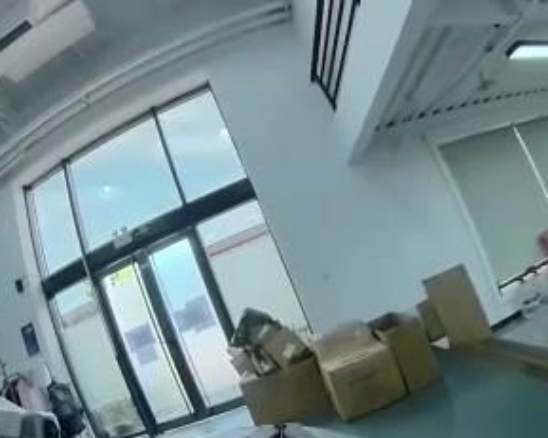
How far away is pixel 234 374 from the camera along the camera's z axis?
320.6 centimetres

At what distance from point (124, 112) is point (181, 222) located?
1938 mm

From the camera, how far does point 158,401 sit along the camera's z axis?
3.15m

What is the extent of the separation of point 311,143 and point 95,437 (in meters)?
5.06

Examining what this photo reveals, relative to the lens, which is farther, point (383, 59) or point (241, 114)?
point (241, 114)

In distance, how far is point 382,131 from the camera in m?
3.63

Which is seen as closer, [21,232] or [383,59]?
[383,59]

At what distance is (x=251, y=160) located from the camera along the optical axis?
364.2cm

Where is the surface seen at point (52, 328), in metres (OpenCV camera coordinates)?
(-3.283, 1.442, 3.380)

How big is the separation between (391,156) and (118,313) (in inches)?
163.71

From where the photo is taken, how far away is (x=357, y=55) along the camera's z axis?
90.98 inches

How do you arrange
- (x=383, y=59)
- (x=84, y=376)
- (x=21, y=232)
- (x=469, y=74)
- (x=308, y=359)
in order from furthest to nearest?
(x=21, y=232) > (x=84, y=376) > (x=469, y=74) > (x=308, y=359) > (x=383, y=59)

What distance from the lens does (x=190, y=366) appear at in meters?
3.26

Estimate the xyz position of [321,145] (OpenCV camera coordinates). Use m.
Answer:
(0.584, -0.933, 3.623)

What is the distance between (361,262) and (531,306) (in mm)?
2289

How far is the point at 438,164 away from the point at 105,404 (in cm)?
562.7

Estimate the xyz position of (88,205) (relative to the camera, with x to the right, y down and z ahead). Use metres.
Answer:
(-2.757, -0.299, 3.940)

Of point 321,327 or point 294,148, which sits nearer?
point 321,327

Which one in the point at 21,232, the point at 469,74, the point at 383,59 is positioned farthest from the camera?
the point at 21,232

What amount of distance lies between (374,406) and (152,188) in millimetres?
3738

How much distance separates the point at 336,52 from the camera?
297.5 centimetres

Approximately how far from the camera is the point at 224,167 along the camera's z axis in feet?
12.74

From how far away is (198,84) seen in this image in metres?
4.20
